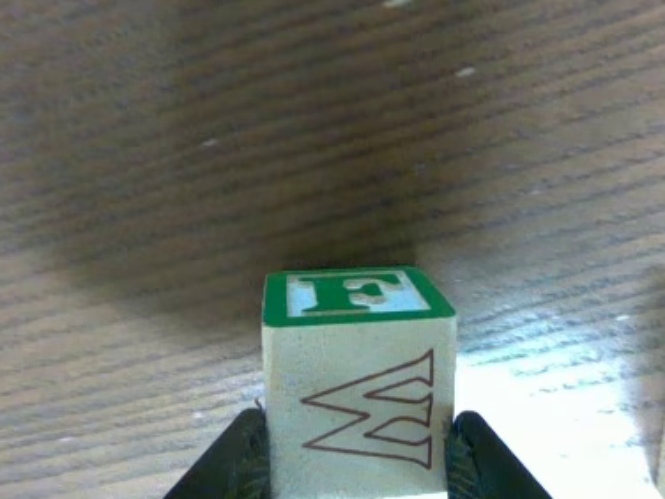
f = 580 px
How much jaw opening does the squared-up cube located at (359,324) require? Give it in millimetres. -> about 29 mm
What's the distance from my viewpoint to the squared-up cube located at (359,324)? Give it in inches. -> about 3.4 in
